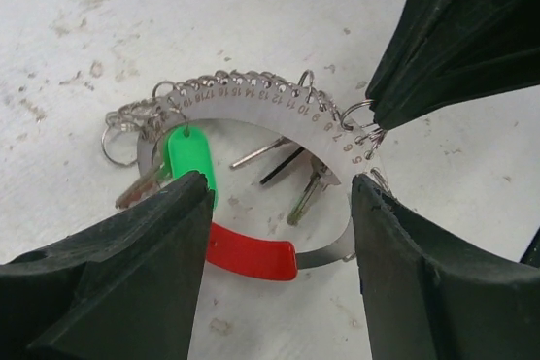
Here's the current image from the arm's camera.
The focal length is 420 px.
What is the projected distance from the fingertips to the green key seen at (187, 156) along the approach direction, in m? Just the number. 0.039
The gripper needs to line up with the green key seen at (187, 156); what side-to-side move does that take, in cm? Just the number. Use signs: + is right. -4.7
